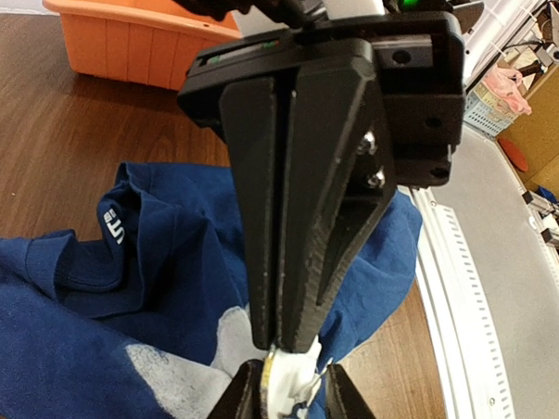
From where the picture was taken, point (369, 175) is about 4.1 inches away.
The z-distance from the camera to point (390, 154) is 4.3 inches.
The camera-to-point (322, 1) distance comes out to 3.3 inches.
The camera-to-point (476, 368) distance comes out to 10.7 inches.
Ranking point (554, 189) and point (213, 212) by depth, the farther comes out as point (554, 189).
